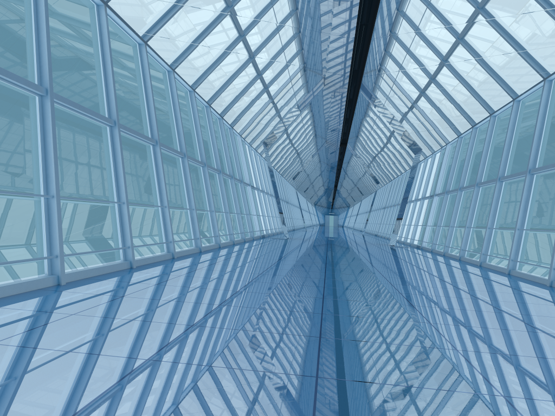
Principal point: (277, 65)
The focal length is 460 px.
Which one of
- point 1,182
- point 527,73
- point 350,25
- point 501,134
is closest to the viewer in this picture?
point 350,25

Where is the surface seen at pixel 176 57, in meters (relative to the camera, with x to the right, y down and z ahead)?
(-2.41, -0.19, 10.95)

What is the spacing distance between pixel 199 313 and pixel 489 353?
2.36 metres

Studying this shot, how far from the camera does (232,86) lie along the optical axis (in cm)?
1243

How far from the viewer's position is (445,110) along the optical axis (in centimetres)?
1327

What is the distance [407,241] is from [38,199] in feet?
90.8

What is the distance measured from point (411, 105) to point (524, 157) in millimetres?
21525

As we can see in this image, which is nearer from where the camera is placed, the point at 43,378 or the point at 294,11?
the point at 43,378

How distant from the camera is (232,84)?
1211 cm

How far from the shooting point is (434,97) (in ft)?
37.7

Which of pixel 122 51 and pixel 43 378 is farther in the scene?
pixel 122 51

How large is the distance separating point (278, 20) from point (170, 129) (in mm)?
24840

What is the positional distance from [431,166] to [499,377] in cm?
1911

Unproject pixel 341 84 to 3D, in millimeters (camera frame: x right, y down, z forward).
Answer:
(1334, 401, 9611)

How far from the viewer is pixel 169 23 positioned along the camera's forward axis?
8690mm

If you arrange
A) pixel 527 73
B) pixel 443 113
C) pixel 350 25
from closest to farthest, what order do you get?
pixel 350 25 → pixel 527 73 → pixel 443 113

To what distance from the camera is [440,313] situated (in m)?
4.84

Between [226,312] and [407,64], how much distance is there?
5.73 m

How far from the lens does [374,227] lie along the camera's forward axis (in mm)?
38050

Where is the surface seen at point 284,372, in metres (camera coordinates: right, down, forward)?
(0.04, 1.78, 2.66)

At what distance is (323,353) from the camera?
10.2 feet

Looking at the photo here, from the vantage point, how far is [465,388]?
258 cm

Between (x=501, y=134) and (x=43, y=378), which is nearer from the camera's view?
(x=43, y=378)
